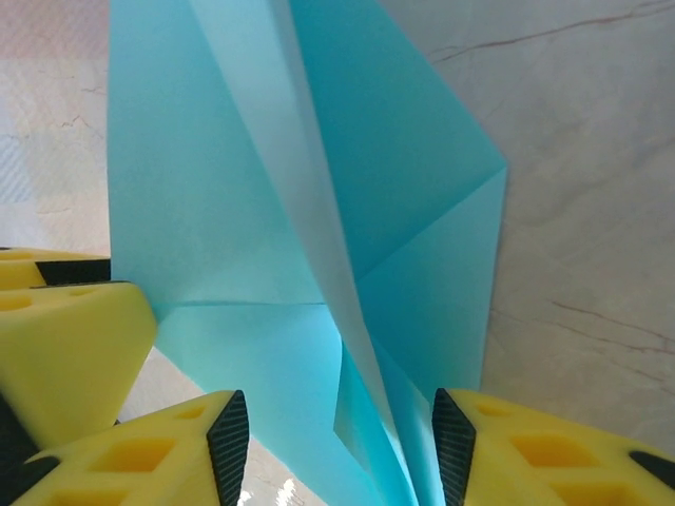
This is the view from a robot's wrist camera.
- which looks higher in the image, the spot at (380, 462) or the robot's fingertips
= the robot's fingertips
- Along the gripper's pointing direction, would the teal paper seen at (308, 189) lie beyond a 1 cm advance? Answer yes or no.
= yes
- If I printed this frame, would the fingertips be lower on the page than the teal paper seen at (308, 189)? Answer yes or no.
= yes
